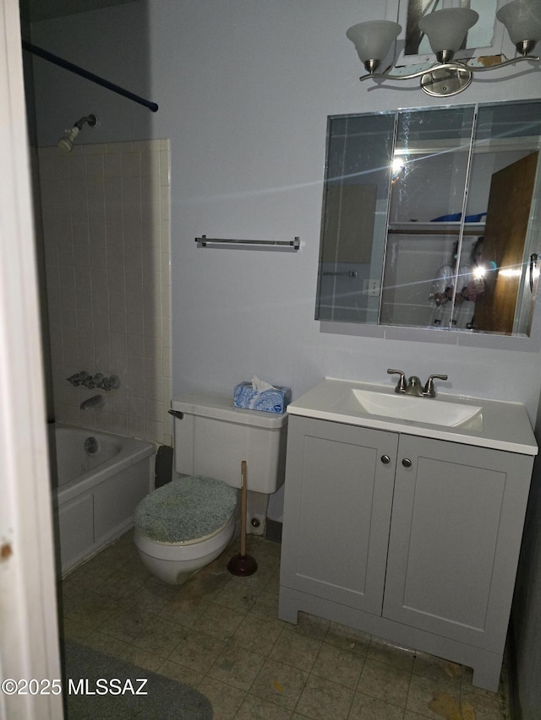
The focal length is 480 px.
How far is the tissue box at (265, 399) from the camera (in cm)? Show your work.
Edge pixels: (233, 393), (290, 402)
True size ≈ 25.3 cm
Size in pixels = √((290 - 233)² + (402 - 393)²) = 58 px
Distance from the camera = focal length × true size / size in pixels = 480 × 25.3 / 58 = 209.4 cm
